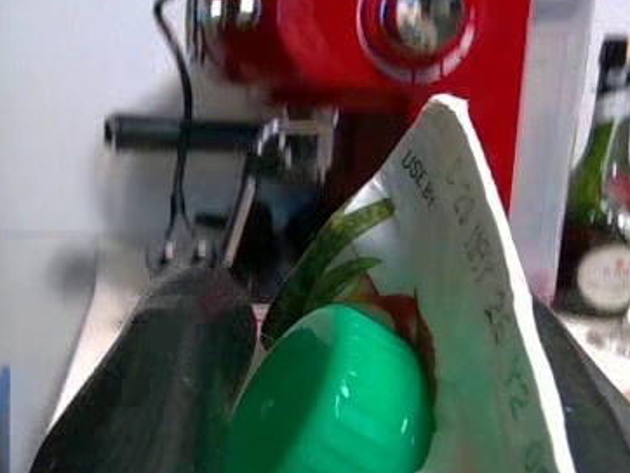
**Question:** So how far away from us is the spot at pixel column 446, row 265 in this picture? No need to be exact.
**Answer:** 0.08 metres

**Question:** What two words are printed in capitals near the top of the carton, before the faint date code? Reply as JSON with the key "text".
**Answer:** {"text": "USE BY"}

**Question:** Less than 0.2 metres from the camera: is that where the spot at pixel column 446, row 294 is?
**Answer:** yes

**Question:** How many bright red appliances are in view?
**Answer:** Just one

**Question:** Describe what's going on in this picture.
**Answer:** A gripper's dark fingers are around a carton with a big green cap, seen from very close up. Behind it, out of focus, are a shiny red kitchen appliance with metal parts, a black cable against a pale wall, and a bottle with a label on the right.

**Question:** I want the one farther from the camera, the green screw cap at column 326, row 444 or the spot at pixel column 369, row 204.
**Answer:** the spot at pixel column 369, row 204

